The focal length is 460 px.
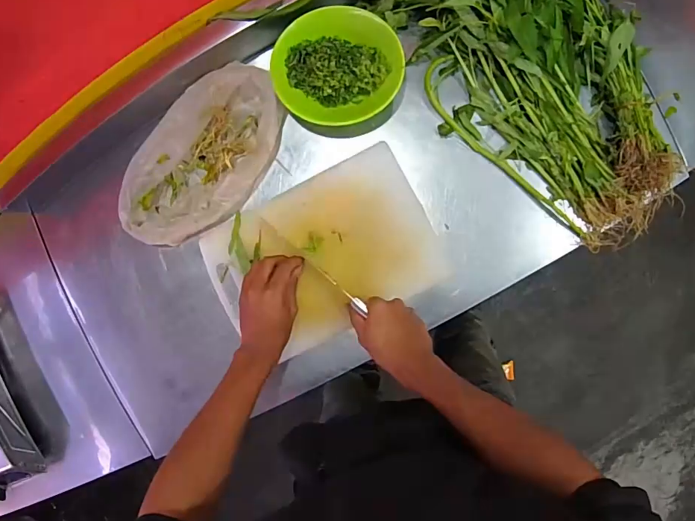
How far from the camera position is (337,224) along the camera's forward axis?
61.5 cm

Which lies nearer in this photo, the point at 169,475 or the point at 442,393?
the point at 169,475

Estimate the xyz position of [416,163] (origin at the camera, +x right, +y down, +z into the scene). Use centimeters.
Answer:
(9.5, -13.3, 61.1)

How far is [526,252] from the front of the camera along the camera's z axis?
1.971 ft

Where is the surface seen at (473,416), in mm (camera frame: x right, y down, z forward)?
(128, 157, 431)

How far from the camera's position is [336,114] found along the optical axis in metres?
0.602

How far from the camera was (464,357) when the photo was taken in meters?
0.887

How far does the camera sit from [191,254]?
62.7cm

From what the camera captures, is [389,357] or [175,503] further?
[389,357]

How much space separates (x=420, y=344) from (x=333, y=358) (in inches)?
6.36

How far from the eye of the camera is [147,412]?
0.633 m

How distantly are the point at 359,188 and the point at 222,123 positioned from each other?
209mm

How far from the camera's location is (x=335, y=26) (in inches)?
23.08

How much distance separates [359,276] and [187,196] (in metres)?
0.266

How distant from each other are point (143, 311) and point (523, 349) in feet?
3.919

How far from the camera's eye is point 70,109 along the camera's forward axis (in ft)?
1.722

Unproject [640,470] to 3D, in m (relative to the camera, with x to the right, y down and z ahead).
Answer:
(1.182, 0.830, 1.415)

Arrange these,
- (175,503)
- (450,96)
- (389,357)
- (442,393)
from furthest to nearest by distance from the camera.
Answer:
(450,96)
(389,357)
(442,393)
(175,503)

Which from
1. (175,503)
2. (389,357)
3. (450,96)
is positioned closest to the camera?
(175,503)

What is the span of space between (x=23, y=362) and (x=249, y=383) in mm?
510

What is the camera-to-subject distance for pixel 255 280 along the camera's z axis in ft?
1.841

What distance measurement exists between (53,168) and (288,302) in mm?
455
